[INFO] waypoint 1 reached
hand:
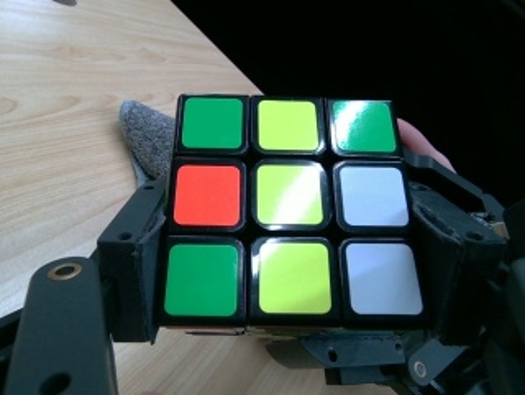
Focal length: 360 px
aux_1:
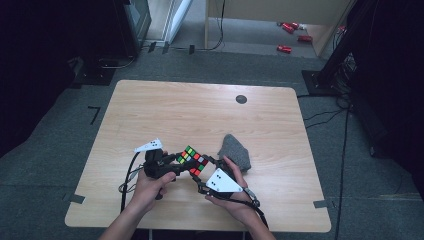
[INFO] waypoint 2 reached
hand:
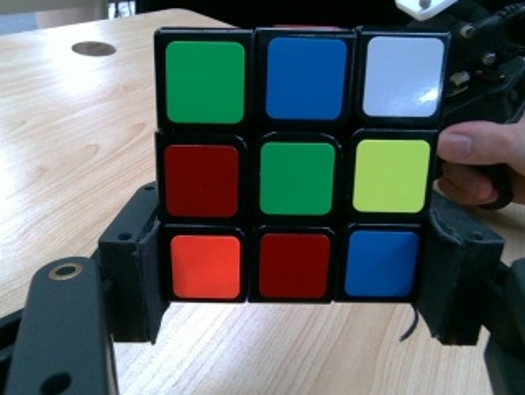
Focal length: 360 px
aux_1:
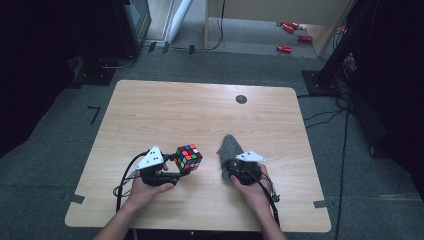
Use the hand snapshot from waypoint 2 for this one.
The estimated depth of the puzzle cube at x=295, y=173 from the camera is 3.1 inches.
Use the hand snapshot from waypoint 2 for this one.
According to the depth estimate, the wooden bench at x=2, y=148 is 9.5 inches from the camera.
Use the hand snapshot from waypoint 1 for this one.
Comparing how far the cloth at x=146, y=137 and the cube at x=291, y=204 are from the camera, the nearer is the cube.
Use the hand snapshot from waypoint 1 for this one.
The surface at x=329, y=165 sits 3.7 inches from the camera.
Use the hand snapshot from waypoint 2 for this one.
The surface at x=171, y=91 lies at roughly 2.9 inches from the camera.
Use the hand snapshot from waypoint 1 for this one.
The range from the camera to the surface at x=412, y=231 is 3.5 inches.
